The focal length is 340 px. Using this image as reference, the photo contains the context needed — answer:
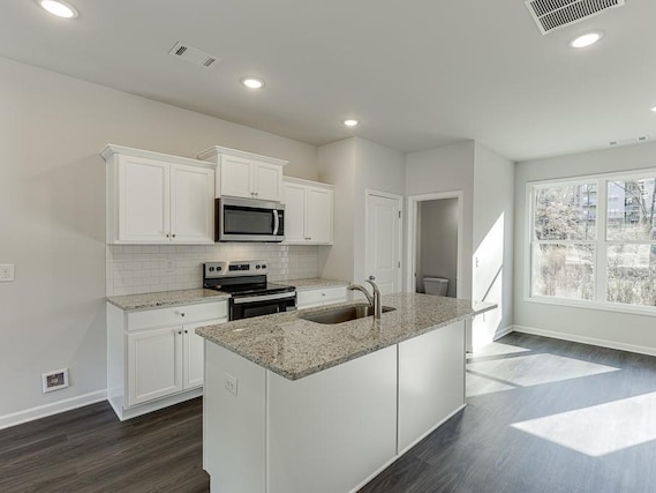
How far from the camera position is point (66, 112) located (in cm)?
286

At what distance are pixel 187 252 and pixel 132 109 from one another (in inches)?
55.5

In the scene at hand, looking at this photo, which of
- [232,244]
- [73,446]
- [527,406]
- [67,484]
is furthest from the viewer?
[232,244]

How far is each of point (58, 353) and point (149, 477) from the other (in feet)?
4.80

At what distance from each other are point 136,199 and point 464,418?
3.24m

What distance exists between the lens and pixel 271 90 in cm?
306

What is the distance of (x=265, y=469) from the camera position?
1.55 metres

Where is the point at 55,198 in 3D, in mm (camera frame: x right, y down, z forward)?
(-2205, -394, 2822)

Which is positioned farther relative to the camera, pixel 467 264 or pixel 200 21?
pixel 467 264

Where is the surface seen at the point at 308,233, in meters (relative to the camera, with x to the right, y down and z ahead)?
(-0.24, -0.16, 4.30)

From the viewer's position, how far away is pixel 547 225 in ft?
17.2

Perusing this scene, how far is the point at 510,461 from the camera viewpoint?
7.21ft

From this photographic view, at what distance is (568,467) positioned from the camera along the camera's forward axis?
213 cm

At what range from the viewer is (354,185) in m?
4.36

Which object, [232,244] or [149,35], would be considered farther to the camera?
[232,244]

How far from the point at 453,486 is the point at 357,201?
10.3 feet

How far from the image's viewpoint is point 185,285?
3473 millimetres

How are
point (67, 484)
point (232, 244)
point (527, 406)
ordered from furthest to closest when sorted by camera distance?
point (232, 244) > point (527, 406) > point (67, 484)

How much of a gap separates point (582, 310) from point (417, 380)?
3.92 meters

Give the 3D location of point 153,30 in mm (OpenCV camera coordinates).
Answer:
(-1117, -1386, 2221)

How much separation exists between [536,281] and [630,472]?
367 cm

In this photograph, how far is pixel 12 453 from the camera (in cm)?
230
